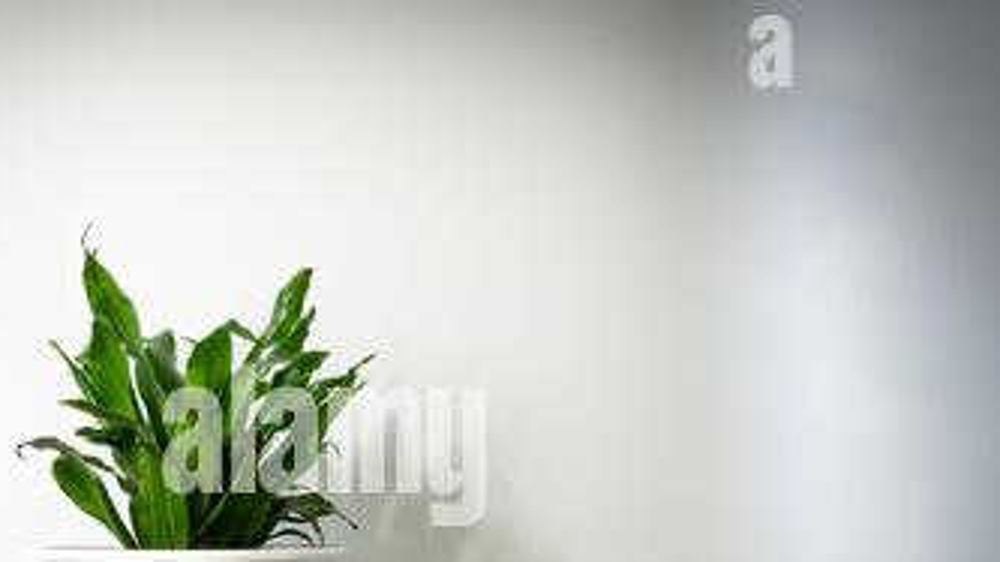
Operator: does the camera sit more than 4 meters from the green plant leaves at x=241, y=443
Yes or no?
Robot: no
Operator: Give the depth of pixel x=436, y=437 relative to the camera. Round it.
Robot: about 2.1 meters
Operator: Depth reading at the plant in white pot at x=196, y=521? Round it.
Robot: about 1.8 meters
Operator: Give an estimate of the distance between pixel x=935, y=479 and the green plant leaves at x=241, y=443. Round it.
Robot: about 0.7 meters
